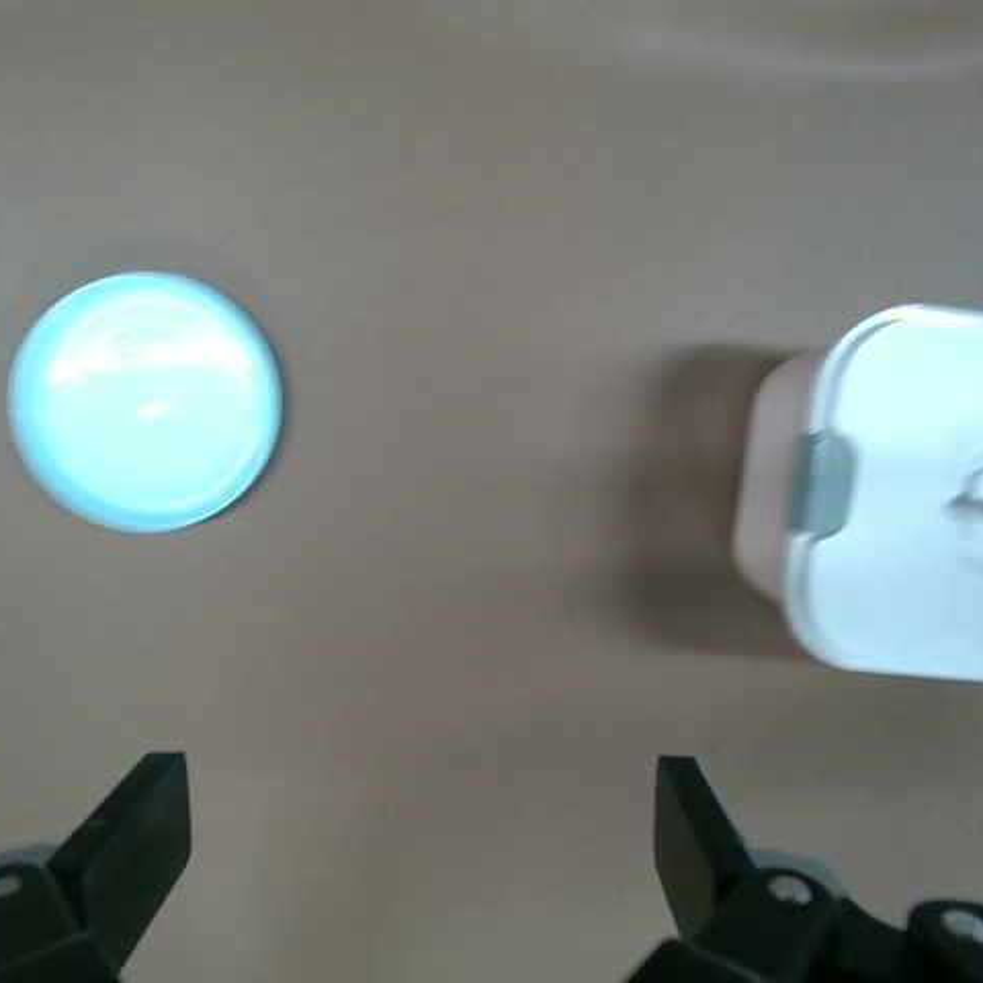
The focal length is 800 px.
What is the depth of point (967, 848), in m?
0.72
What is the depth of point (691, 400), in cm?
63.8
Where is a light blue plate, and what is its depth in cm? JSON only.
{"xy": [144, 379], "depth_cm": 57.6}
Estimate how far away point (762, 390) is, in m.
0.63
